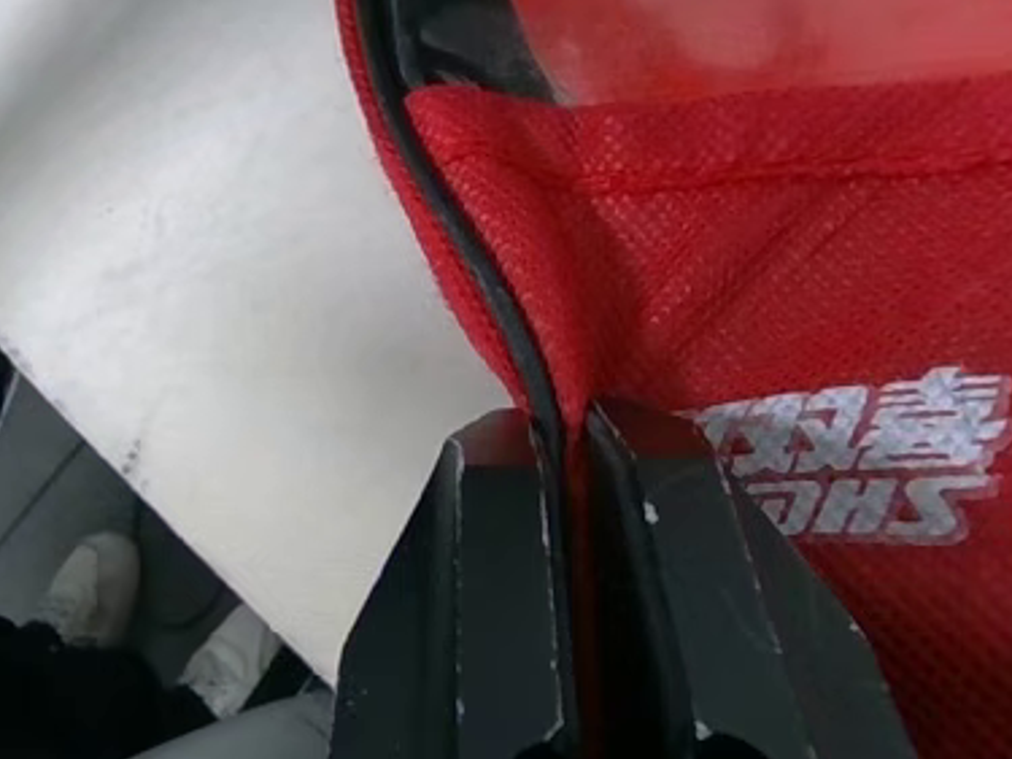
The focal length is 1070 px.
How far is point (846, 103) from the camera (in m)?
0.116
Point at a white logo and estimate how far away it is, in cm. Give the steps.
Pixel: (854, 463)
Edges: (848, 388), (873, 539)
Apparent span = sqrt((873 - 848)**2 + (539 - 388)**2) = 153 px
Actual span ~ 1.4 cm
Depth = focal length * actual span / apparent span = 1070 * 1.4 / 153 = 9.8 cm
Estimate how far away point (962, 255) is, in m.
0.097
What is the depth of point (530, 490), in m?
0.077
